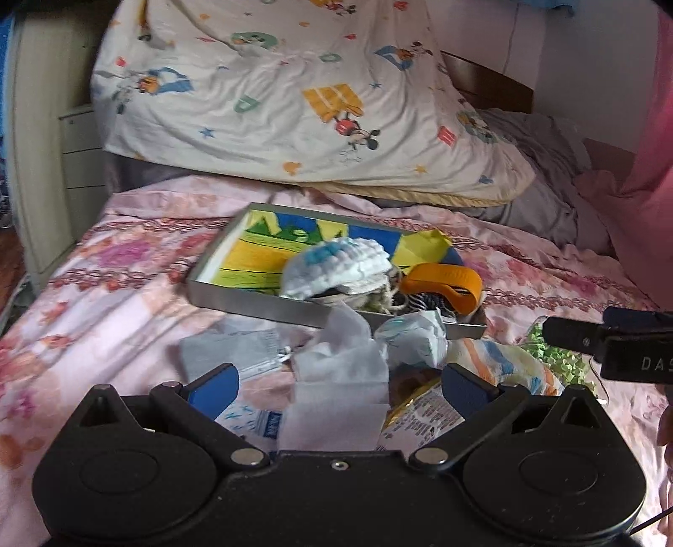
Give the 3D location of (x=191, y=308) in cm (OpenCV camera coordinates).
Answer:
(-17.3, 2.0, 34.0)

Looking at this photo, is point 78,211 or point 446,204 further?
point 78,211

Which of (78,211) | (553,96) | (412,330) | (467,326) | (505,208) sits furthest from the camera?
(553,96)

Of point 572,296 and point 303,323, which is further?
point 572,296

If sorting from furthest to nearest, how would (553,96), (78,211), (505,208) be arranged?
(553,96) → (78,211) → (505,208)

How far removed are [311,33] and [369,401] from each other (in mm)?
911

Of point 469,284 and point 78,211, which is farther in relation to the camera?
point 78,211

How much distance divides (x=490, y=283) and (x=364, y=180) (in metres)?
0.31

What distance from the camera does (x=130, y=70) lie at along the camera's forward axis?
44.3 centimetres

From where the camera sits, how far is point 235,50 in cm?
58.1

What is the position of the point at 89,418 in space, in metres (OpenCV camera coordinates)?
(-0.075, 0.038, 0.066)

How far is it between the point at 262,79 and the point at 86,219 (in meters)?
0.84

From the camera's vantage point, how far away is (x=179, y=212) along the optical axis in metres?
0.51

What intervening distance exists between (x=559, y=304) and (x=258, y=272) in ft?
1.71

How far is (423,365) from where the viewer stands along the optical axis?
0.27m

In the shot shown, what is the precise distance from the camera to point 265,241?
0.50m

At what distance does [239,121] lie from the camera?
520 millimetres

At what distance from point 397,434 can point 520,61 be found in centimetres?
170.8

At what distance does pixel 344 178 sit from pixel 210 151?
0.853 feet

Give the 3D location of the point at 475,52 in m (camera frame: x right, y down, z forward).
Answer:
(0.616, -1.084, 1.022)

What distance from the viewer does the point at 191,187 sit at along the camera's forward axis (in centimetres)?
52.0

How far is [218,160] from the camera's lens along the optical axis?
20.21 inches

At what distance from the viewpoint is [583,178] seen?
2.657 feet
